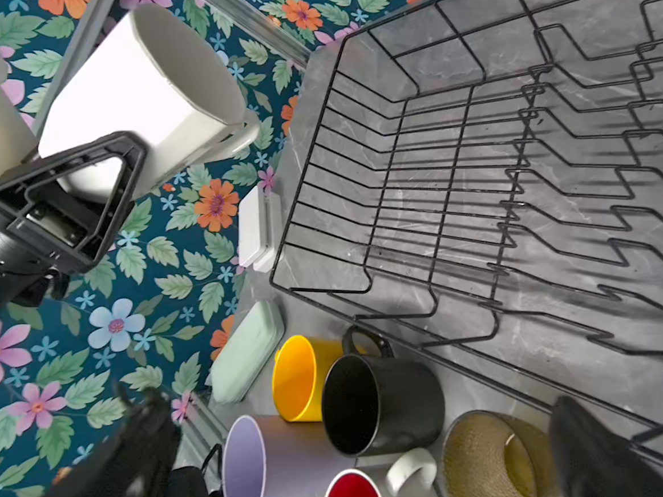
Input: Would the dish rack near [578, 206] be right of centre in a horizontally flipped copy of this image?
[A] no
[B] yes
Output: [A] no
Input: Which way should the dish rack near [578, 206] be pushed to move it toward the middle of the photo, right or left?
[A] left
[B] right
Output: [A] left
